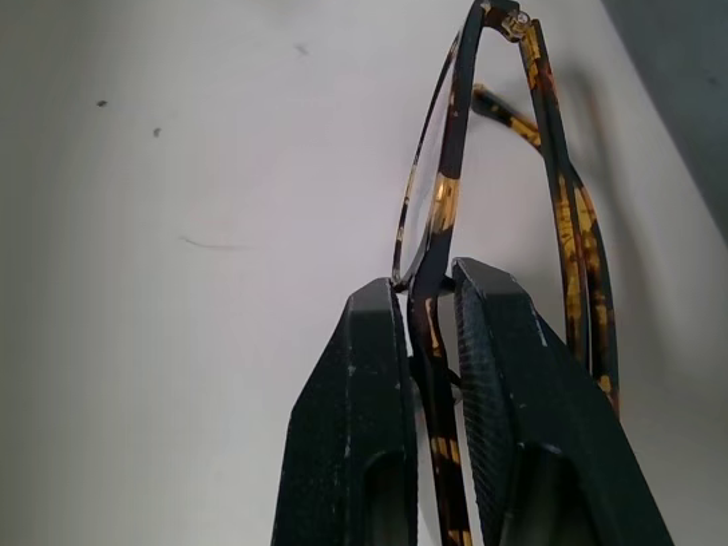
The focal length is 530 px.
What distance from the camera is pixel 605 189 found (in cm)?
11.8

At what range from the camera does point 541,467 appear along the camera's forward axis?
0.198ft

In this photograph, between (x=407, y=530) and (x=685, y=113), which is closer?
(x=407, y=530)

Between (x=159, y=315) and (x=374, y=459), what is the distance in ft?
0.271

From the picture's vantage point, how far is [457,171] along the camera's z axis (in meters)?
0.109

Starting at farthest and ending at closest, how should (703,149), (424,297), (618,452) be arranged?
1. (703,149)
2. (424,297)
3. (618,452)

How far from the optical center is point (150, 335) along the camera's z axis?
0.124m

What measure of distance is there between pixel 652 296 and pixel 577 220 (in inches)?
1.10

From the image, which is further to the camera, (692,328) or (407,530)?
(692,328)

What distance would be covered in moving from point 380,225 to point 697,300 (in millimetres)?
69

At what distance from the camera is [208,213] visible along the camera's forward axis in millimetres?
133

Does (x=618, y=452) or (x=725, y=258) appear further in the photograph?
(x=725, y=258)

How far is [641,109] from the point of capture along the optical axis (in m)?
0.124

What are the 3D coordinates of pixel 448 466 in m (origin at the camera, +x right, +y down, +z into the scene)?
(0.013, 0.030, 0.083)

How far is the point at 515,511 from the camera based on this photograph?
0.065m

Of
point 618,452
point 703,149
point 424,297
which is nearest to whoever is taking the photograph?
point 618,452

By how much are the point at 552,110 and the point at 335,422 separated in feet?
0.242

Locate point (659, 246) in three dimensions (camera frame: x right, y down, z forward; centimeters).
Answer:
(6.4, -0.6, 11.2)

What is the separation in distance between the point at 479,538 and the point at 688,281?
0.068 metres

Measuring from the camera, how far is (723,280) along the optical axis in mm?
107

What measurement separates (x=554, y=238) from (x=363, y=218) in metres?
0.043

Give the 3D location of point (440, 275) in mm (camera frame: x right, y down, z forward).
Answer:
(14, 0, 97)

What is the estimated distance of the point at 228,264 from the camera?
12.7 centimetres
